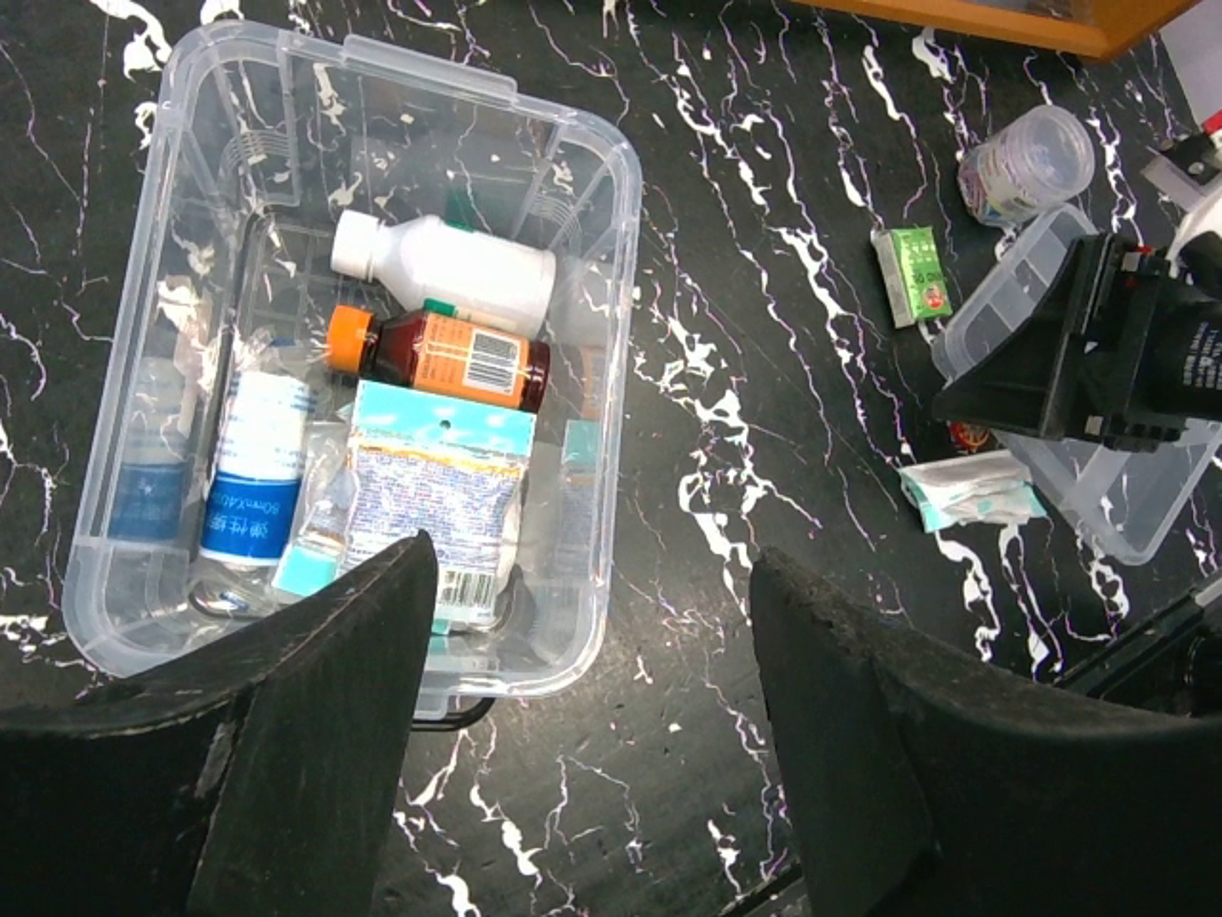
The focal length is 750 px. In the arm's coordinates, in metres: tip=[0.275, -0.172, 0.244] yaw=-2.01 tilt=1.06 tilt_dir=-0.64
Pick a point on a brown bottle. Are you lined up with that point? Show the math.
Brown bottle: pixel (426, 352)
Spot straight below the gripper: (448, 570)
Error right in the image: about -0.014 m
Error up in the image: about 0.095 m
Image right, in the arm's axes = (cos(yaw), sin(yaw)) = (cos(-2.01), sin(-2.01)) = (-0.425, -0.905)
Image up, in the arm's axes = (-sin(yaw), cos(yaw)) = (0.905, -0.425)
Move = error right * image right + error up * image up = -0.014 * (-0.425, -0.905) + 0.095 * (0.905, -0.425) = (0.092, -0.028) m
Target = tip + move = (0.275, -0.172) + (0.092, -0.028) = (0.367, -0.200) m
Distance to move = sqrt(0.092^2 + (-0.028)^2) = 0.096 m
Lined up (within 0.02 m)? 0.096 >= 0.02, so no
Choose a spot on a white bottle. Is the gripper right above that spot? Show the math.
White bottle: pixel (482, 277)
Spot straight below the gripper: (448, 570)
Error right in the image: about 0.010 m
Error up in the image: about 0.133 m
Image right, in the arm's axes = (cos(yaw), sin(yaw)) = (cos(-2.01), sin(-2.01)) = (-0.425, -0.905)
Image up, in the arm's axes = (-sin(yaw), cos(yaw)) = (0.905, -0.425)
Move = error right * image right + error up * image up = 0.010 * (-0.425, -0.905) + 0.133 * (0.905, -0.425) = (0.116, -0.066) m
Target = tip + move = (0.275, -0.172) + (0.116, -0.066) = (0.391, -0.238) m
Distance to move = sqrt(0.116^2 + (-0.066)^2) = 0.133 m
Lined up (within 0.02 m)? 0.133 >= 0.02, so no
